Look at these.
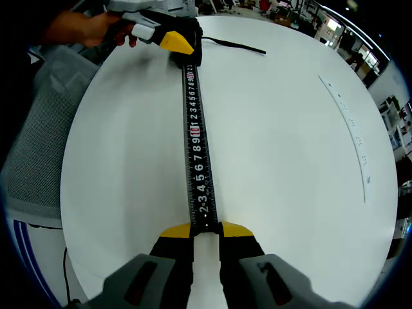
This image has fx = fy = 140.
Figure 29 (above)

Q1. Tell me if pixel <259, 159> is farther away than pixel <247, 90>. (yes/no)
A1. No

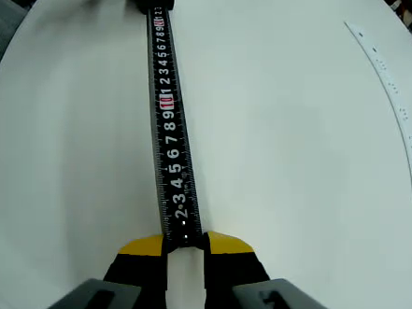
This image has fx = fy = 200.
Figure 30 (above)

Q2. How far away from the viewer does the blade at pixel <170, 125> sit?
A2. 128 mm

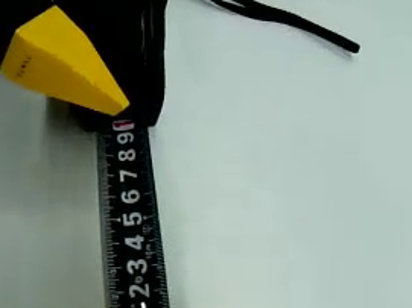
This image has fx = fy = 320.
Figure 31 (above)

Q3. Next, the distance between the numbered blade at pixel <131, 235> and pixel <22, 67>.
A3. 75 mm

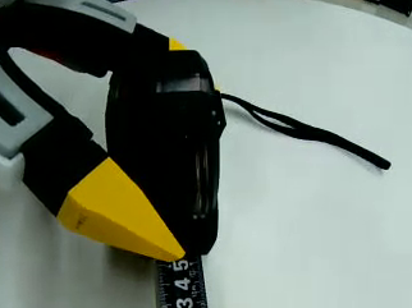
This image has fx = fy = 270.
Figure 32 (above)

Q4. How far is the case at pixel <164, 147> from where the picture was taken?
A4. 95 mm

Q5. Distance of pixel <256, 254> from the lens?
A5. 134 mm

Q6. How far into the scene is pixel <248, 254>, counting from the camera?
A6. 134 mm

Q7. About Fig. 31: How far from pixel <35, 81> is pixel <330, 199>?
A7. 141 mm

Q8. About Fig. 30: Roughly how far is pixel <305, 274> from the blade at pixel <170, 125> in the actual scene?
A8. 157 mm

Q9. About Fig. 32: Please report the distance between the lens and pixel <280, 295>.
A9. 120 mm

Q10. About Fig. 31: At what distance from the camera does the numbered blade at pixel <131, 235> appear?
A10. 120 mm

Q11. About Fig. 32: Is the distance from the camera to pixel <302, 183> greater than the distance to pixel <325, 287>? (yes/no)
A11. Yes

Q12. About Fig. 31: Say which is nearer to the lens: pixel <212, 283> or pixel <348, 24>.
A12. Pixel <212, 283>

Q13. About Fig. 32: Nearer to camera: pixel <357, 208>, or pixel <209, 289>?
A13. Pixel <209, 289>

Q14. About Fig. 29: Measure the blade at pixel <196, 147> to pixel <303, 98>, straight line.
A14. 195 mm

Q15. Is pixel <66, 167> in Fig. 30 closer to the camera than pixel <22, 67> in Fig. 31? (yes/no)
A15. No

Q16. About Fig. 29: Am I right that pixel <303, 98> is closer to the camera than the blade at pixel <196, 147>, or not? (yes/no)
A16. No

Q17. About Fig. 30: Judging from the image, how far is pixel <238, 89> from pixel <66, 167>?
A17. 155 mm

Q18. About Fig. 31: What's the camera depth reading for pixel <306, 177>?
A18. 155 mm

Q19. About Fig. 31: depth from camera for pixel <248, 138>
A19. 160 mm

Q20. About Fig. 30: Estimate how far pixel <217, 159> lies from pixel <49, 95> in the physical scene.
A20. 170 mm

